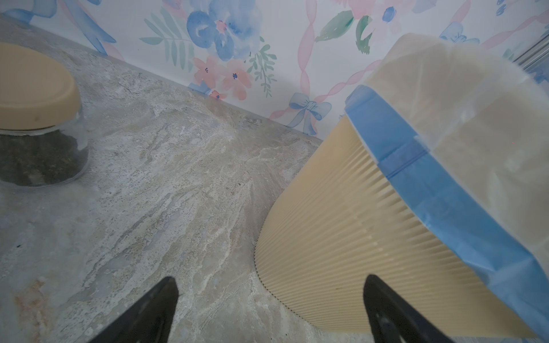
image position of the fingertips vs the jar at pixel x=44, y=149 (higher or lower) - lower
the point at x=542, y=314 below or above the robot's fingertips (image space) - below
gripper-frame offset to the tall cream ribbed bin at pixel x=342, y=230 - right: 0.063 m, then down: 0.029 m, then forward: 0.067 m
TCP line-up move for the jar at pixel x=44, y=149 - left: 0.217 m, then up: 0.026 m
